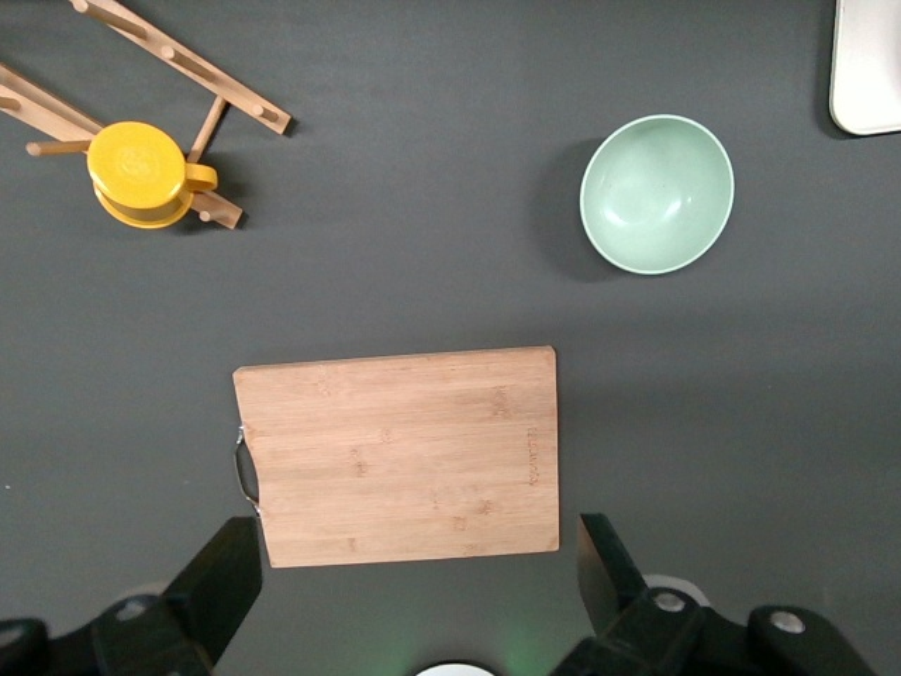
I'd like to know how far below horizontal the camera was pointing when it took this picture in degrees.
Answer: 75
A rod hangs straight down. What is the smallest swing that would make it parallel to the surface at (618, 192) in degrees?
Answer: 84
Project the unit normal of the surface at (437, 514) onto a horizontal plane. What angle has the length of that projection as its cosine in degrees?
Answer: 90
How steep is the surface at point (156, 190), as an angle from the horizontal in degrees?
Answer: 27
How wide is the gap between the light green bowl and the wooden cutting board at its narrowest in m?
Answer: 0.104
